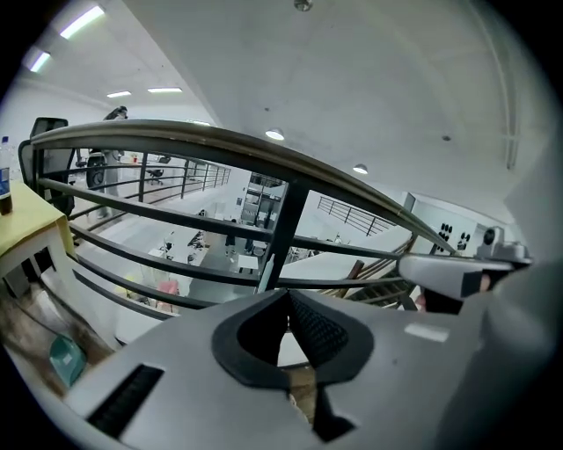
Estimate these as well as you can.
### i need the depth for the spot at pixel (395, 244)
2.89 m

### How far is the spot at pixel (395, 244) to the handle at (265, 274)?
3.90 m

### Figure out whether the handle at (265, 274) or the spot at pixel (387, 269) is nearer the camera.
the handle at (265, 274)

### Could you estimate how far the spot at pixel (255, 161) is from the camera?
0.28 m

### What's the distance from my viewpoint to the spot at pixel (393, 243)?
2.87 m

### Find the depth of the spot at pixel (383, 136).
2.62 m

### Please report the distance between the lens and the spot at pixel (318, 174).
0.32 m

